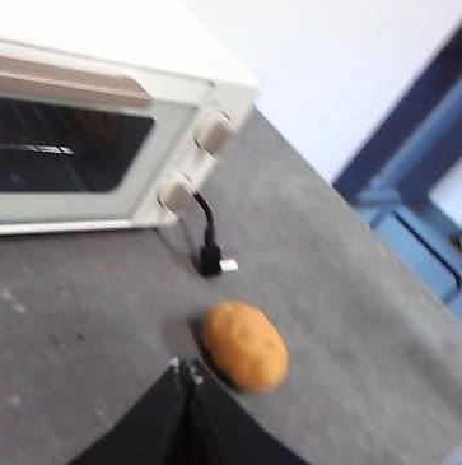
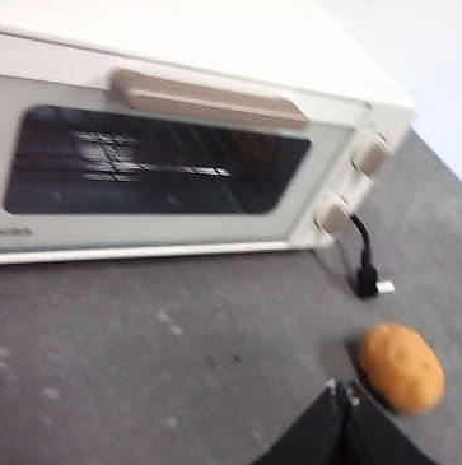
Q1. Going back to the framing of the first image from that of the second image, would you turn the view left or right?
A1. right

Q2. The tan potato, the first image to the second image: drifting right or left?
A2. right

